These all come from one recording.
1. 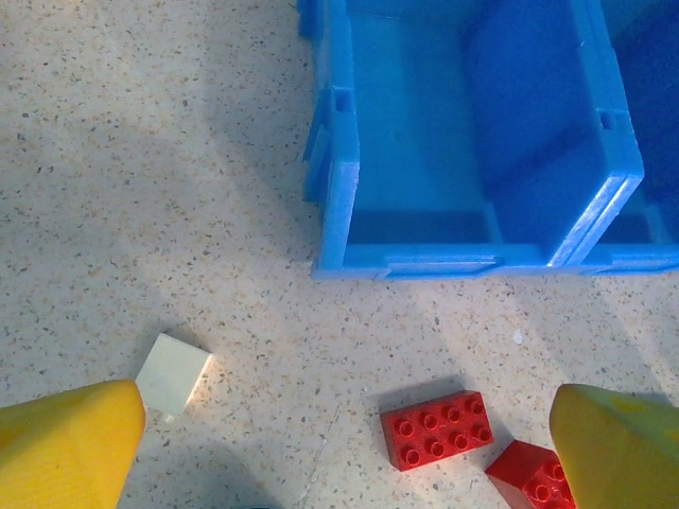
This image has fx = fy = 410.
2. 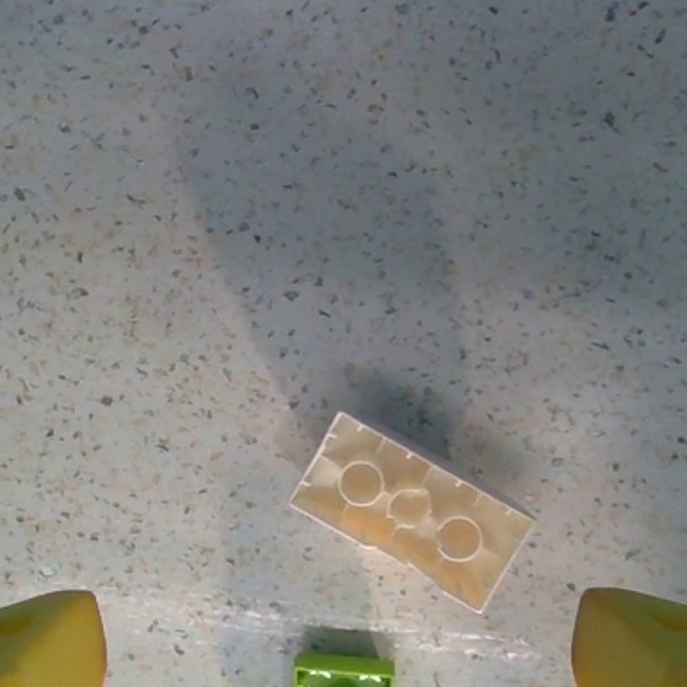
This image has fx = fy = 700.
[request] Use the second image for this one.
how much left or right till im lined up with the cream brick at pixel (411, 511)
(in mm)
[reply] right 23 millimetres
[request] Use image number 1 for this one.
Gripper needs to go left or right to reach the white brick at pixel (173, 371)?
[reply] left
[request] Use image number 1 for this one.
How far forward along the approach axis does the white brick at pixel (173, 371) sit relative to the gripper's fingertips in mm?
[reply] 107 millimetres
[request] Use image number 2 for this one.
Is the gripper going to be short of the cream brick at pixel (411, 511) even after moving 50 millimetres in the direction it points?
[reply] yes
